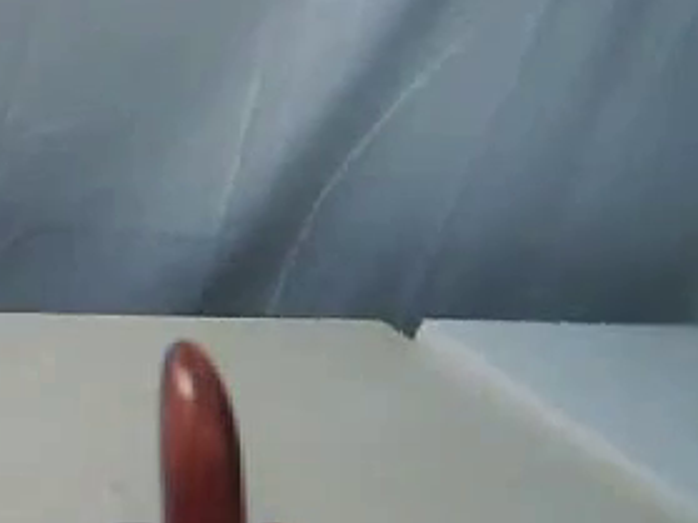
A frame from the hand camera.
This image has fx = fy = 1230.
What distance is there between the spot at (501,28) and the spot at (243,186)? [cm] 26.5 cm.
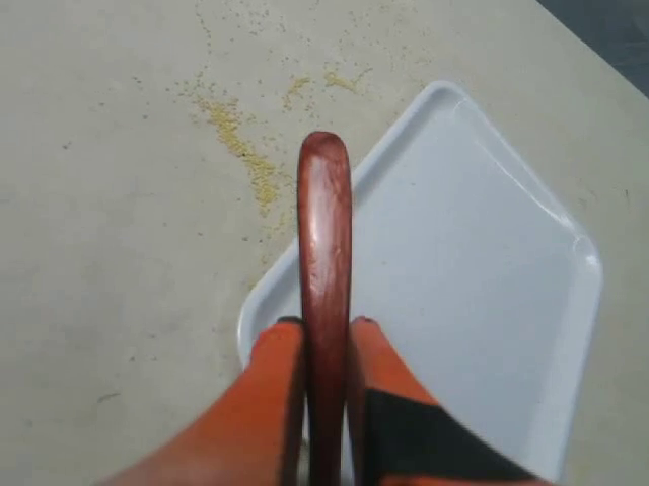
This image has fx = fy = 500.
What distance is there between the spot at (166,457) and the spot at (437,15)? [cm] 39.7 cm.
